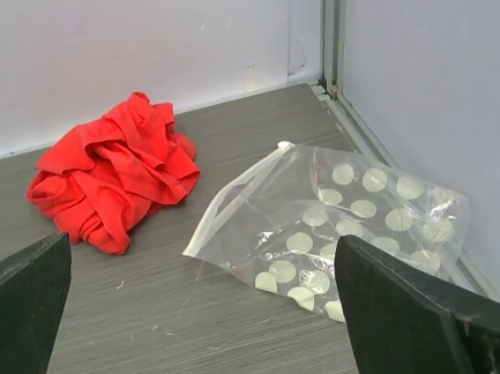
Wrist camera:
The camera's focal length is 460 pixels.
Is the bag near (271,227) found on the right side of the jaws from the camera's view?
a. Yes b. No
a. Yes
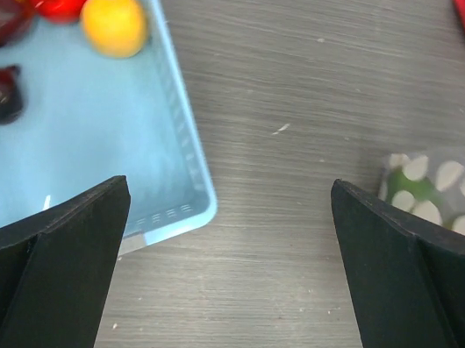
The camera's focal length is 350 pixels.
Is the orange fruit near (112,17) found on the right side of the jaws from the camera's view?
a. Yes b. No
b. No
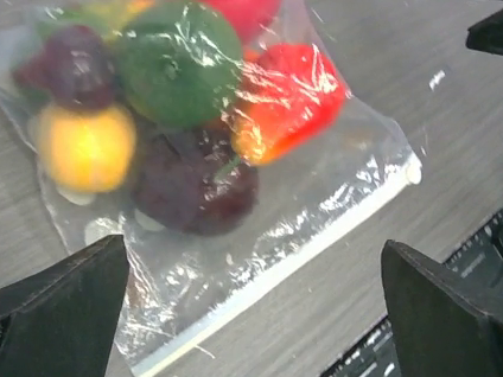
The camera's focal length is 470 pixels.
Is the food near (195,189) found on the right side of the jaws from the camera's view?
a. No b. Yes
a. No
